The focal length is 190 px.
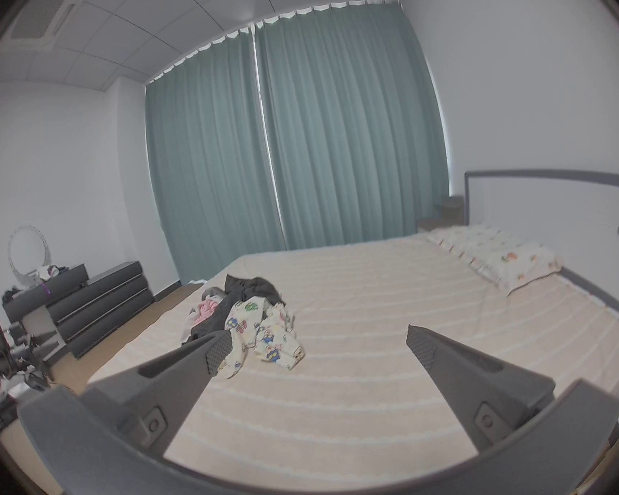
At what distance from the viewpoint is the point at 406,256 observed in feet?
3.30

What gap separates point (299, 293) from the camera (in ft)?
2.85

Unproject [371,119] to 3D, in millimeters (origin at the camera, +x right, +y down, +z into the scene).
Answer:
(538, -1122, 1380)

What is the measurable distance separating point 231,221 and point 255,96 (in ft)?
4.24

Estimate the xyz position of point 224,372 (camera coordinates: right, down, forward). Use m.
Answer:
(-0.253, 0.370, 0.467)

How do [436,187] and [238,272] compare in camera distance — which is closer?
[238,272]

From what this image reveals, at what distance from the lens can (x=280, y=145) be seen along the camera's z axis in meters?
1.58

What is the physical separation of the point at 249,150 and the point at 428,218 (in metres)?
1.87

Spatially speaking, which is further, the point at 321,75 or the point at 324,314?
the point at 321,75

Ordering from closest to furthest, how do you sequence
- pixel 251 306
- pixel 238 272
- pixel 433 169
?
pixel 251 306, pixel 238 272, pixel 433 169

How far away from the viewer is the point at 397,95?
4.143ft

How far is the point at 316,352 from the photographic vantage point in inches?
19.78

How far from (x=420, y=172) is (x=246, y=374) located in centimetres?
188.8

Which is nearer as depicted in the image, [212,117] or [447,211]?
[447,211]

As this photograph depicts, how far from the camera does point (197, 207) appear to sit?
1.93 meters

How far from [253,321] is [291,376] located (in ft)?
0.74

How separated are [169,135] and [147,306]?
2.07m

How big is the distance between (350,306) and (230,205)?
1658 mm

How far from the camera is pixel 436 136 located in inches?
51.79

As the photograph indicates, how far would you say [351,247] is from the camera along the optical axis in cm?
135.3

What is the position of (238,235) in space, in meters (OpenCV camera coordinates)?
(-0.770, -0.125, 1.946)

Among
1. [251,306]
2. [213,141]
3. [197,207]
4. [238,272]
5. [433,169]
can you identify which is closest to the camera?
[251,306]

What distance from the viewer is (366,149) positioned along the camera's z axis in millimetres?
1473
